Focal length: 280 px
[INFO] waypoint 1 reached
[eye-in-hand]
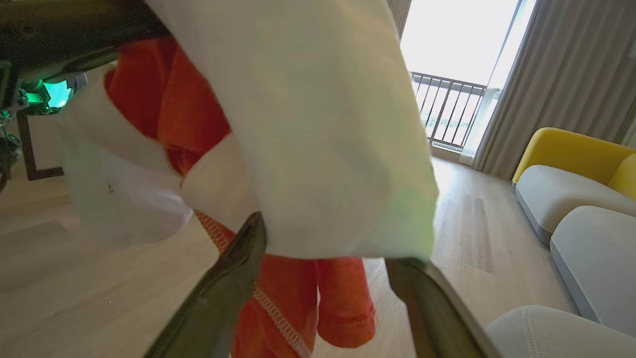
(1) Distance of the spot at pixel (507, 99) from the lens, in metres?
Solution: 2.76m
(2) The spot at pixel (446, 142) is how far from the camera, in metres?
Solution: 3.24m
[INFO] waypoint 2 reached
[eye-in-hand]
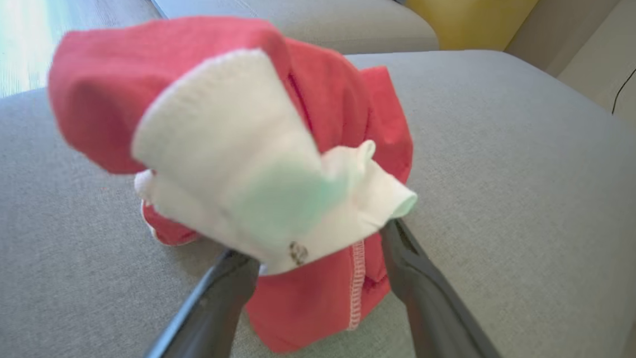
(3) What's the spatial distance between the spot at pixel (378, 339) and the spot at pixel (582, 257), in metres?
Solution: 0.20m
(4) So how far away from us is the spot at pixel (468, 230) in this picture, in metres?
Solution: 0.22m
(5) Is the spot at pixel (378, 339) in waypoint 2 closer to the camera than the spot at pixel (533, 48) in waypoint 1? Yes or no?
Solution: Yes
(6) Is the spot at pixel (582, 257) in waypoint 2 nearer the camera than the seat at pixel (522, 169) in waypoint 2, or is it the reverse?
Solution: The spot at pixel (582, 257) in waypoint 2
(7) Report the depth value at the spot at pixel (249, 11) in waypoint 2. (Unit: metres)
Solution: 0.54m
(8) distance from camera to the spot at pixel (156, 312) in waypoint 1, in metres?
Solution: 0.68m
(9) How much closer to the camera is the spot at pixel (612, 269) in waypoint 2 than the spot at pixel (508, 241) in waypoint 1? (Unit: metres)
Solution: 1.19m
